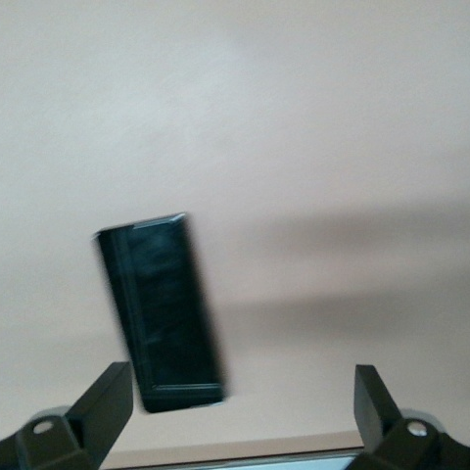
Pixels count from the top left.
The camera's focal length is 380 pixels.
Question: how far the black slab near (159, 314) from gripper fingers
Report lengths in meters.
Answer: Approximately 0.164 meters

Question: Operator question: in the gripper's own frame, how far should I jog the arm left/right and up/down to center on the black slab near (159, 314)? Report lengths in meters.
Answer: 0.079 meters left, 0.020 meters down

